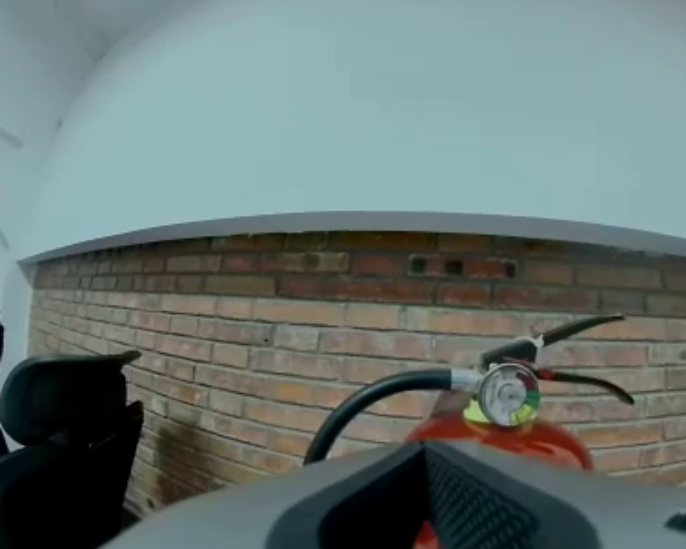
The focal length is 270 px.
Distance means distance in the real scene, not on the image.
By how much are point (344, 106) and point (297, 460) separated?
0.775 meters

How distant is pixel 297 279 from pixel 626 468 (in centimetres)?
87.3

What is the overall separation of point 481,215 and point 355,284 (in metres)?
0.303

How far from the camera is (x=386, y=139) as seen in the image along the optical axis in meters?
0.498

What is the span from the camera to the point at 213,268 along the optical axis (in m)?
0.761

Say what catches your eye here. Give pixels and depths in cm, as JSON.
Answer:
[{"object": "brick wall", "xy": [202, 328], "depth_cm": 72.8}]

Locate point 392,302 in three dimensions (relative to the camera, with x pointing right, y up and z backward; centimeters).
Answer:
(10.1, -5.9, -56.9)

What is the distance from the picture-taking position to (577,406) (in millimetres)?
377

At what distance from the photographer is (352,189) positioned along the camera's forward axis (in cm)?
49.5

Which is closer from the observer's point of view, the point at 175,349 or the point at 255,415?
the point at 255,415

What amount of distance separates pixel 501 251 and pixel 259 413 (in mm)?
660

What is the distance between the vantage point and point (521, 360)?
137 millimetres

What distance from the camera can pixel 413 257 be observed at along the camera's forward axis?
0.577 metres

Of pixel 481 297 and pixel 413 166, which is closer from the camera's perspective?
pixel 413 166

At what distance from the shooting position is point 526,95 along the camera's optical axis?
42.3 centimetres

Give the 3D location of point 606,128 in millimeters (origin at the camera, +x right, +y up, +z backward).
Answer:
(486, 315, -352)

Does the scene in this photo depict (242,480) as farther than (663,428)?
Yes

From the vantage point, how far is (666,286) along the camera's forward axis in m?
0.351
